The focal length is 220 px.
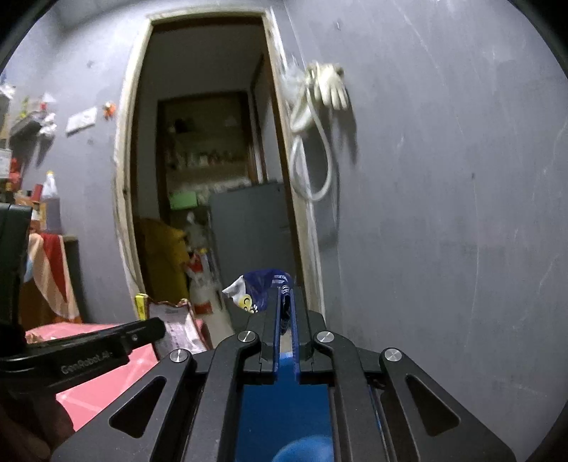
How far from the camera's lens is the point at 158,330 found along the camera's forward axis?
148mm

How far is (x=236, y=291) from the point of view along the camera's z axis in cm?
18.2

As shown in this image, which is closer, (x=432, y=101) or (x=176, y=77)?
(x=432, y=101)

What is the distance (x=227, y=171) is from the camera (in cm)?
200.0

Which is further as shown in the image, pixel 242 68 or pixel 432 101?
pixel 242 68

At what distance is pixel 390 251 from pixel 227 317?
128.6 cm

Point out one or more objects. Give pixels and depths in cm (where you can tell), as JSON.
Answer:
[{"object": "blue basin", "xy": [284, 409]}, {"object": "open doorway", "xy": [202, 178], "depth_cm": 192.5}, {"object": "crumpled dark blue wrapper", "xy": [257, 290], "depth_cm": 17.1}]

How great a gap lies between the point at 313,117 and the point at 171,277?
149.2 cm

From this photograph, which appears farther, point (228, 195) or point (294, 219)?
point (228, 195)

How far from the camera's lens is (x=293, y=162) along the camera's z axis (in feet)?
2.281

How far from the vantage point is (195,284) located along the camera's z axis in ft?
5.196

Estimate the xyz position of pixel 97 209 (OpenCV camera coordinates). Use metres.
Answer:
(-0.705, -0.105, 0.606)

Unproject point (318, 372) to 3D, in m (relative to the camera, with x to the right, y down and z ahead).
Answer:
(0.012, 0.046, 0.063)

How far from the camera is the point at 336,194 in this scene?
83.9cm

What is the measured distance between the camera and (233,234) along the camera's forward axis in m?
1.134

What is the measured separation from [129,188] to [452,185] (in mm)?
1036

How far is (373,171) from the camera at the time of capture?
609 mm

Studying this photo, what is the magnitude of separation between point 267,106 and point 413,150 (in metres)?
1.468
